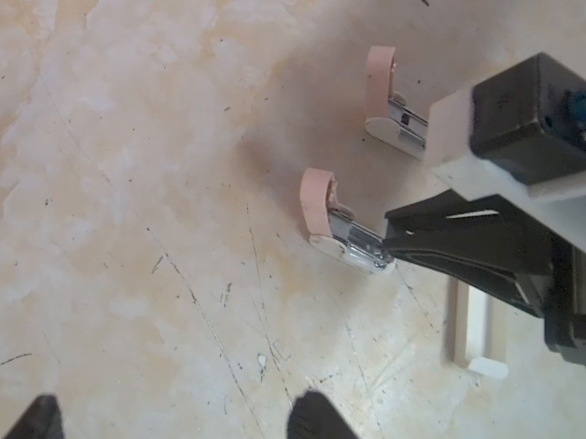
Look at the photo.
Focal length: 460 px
camera range to the spot at pixel (x=343, y=263)	14 inches
camera range to the spot at pixel (x=562, y=43)	20 inches
camera range to the spot at pixel (x=522, y=163)	7 inches
camera range to the spot at pixel (x=231, y=333)	12 inches
camera range to the spot at pixel (x=89, y=362)	11 inches
camera range to the spot at pixel (x=229, y=321)	13 inches
the spot at pixel (x=508, y=103) camera distance	7 inches
